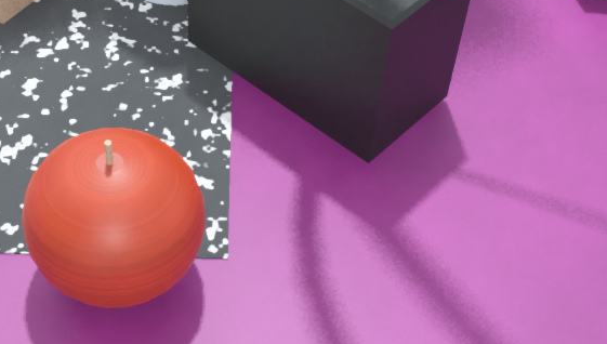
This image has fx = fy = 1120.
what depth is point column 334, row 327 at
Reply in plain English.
Its depth is about 423 millimeters.
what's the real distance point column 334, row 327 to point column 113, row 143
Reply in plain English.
Best guess: 109 millimeters.
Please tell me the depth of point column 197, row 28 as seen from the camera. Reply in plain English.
Around 504 millimeters.
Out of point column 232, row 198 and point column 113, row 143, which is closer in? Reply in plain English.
point column 113, row 143
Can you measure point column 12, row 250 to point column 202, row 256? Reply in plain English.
Around 74 millimeters, point to point.
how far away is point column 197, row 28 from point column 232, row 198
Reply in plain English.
approx 90 millimeters
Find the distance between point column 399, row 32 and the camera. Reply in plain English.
Estimated at 424 millimeters.
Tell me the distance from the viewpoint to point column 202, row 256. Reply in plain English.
I'd say 438 millimeters.
